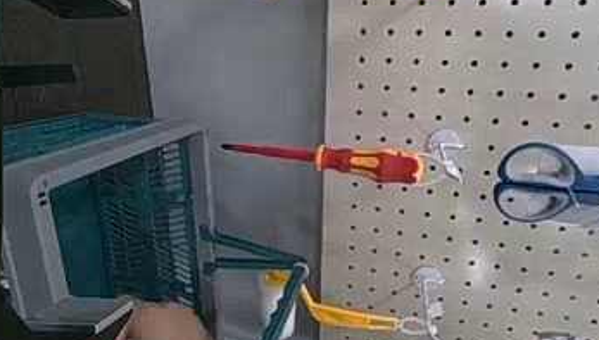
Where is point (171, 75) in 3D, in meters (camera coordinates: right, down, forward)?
(-0.173, -0.130, 0.515)

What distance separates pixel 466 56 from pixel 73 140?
0.369 metres

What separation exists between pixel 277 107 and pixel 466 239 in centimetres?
28.3

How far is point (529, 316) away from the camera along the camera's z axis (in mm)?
446

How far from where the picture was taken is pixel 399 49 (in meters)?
0.388

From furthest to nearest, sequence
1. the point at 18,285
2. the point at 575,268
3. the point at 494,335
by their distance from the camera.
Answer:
1. the point at 494,335
2. the point at 575,268
3. the point at 18,285

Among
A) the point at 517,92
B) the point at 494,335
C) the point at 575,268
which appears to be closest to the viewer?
the point at 517,92

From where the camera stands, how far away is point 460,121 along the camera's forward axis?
393 mm

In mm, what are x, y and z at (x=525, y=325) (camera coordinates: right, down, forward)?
(279, 192, 451)

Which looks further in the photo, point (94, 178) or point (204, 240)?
point (94, 178)

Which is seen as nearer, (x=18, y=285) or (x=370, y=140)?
(x=18, y=285)

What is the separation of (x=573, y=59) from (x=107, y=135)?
432mm

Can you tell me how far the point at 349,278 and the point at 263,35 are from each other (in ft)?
1.089

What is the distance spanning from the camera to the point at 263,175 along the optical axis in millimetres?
526

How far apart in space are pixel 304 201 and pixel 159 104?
246 mm

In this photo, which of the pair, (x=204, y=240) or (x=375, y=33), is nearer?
(x=375, y=33)

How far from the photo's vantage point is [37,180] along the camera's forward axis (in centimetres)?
21.2

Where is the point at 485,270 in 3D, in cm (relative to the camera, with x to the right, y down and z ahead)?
(22.4, 12.0, 44.0)

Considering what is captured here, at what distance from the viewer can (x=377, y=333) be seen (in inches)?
20.21

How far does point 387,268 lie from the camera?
0.476 metres

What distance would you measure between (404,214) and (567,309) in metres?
0.222

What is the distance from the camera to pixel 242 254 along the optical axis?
583 mm

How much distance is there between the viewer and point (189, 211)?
421mm
